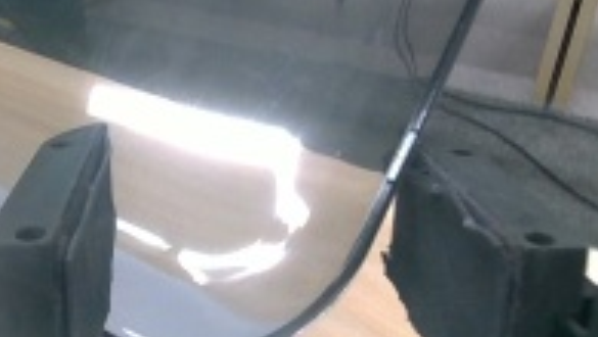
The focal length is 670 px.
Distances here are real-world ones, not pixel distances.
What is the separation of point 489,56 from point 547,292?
5.073ft

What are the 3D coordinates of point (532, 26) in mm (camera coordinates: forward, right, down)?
(1601, 522, -327)

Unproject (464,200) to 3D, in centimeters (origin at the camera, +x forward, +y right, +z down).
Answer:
(8.4, 1.9, 0.4)

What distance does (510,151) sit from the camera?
132.1 centimetres

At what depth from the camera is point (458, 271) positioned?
82 mm

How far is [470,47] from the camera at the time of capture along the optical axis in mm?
1579

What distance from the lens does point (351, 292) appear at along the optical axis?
249 mm

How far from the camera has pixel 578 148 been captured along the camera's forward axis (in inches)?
52.41

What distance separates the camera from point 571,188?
1.25 meters

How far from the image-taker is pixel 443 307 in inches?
3.38

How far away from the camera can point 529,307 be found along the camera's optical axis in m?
0.08

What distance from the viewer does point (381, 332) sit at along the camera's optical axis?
239 mm

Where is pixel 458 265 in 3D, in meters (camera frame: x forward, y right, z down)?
(0.082, 0.018, 0.011)
